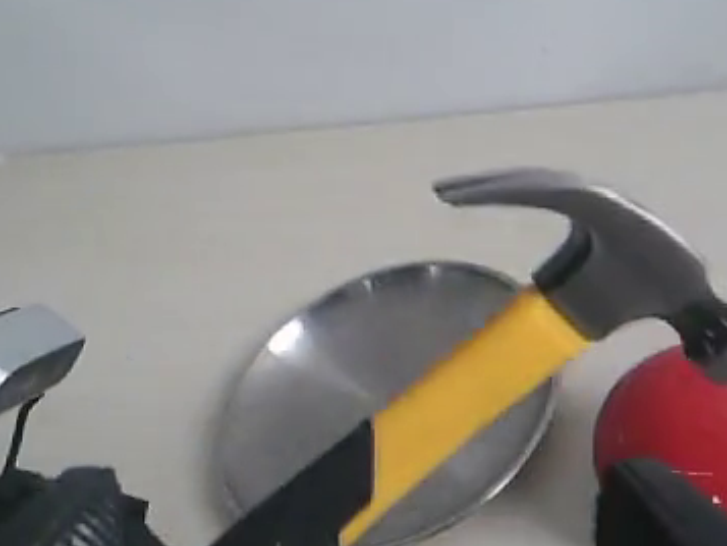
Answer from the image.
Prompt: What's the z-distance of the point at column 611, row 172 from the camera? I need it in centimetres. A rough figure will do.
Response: 63 centimetres.

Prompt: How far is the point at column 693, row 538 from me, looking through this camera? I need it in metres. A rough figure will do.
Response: 0.10 metres.

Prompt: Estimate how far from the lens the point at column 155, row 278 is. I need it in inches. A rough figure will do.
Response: 30 inches.

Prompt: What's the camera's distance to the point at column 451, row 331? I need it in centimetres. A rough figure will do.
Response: 58 centimetres.

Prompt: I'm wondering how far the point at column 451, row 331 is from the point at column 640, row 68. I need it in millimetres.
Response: 228 millimetres.

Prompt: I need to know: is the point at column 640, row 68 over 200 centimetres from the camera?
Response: Nope.

